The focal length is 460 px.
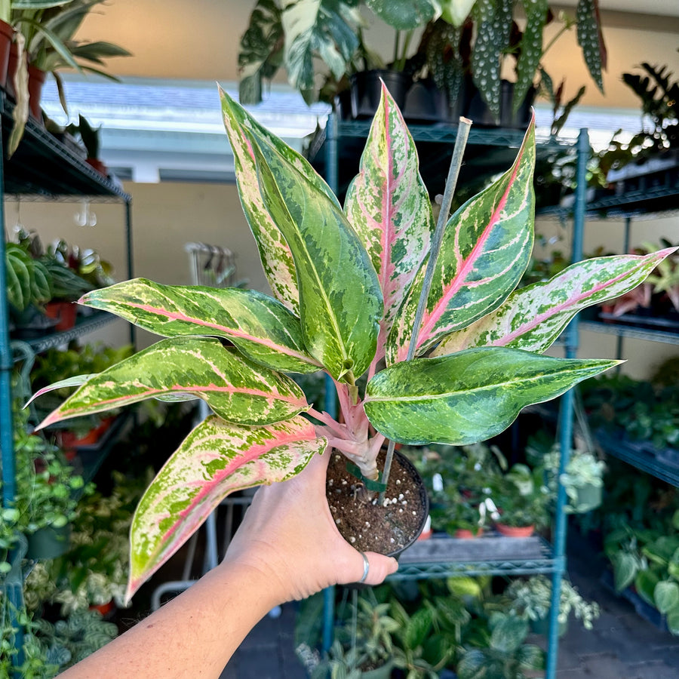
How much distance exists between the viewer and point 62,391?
5.01 feet

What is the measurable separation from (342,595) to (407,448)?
1.75 feet

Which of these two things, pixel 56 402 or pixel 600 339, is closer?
pixel 56 402

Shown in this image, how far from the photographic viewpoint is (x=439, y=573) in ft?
4.03

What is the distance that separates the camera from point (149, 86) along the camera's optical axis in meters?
2.46

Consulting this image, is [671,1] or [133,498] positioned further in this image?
[671,1]

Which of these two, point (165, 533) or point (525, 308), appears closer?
point (165, 533)

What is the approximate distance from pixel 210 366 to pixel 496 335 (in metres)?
0.28

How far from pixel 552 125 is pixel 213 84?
176cm

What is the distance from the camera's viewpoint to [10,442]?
964 mm

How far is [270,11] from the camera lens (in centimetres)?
149

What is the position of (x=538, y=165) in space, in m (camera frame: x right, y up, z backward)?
(0.68, 0.59, -1.56)

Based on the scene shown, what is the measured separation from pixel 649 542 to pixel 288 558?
1.79m

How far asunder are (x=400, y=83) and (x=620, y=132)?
50.8 inches

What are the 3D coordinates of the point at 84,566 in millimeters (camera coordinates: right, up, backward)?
(-811, -720, -1450)

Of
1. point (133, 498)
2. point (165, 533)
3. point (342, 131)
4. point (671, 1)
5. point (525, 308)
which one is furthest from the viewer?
point (671, 1)

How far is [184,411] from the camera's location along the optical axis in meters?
2.50

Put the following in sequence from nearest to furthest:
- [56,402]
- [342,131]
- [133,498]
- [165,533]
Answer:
[165,533] → [342,131] → [56,402] → [133,498]

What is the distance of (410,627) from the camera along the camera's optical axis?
1336 mm

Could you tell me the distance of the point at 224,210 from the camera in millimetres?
2752

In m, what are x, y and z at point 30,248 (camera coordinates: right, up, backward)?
(-0.97, 0.29, -1.44)

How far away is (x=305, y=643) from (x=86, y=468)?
915 mm

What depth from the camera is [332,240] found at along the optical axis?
0.34 meters
